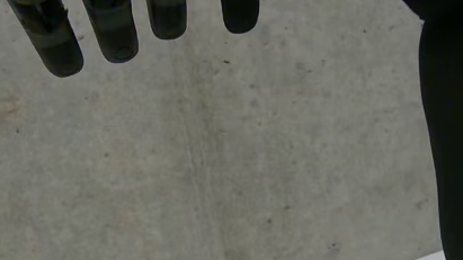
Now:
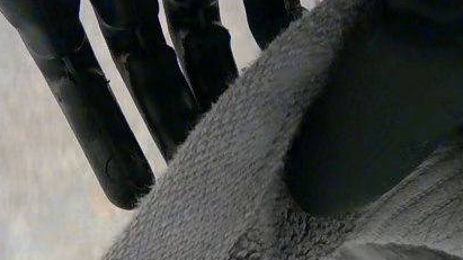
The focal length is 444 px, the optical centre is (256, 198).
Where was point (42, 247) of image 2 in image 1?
out of view
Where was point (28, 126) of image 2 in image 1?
out of view
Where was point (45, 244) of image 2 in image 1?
out of view
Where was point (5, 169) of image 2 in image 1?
out of view
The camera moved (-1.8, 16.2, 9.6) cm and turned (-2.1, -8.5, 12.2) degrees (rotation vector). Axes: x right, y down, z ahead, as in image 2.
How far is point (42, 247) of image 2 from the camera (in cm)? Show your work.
Match in image 1: out of view, so can't triangulate
Estimated depth ~ 57.7 cm
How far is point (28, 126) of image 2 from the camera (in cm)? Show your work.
Match in image 1: out of view, so can't triangulate
Estimated depth ~ 56.0 cm
